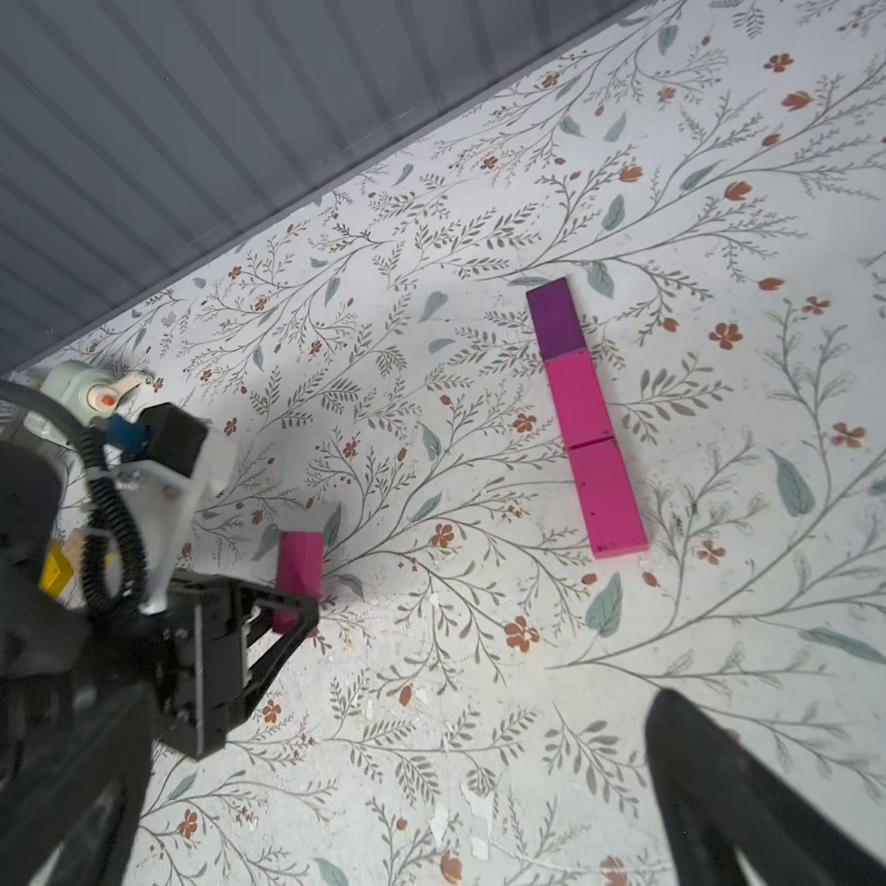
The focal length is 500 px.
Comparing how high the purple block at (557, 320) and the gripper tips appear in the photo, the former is higher.
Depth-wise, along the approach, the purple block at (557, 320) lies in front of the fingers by 28.0cm.
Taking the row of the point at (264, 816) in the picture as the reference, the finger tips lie above it.
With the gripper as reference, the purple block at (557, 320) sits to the right.
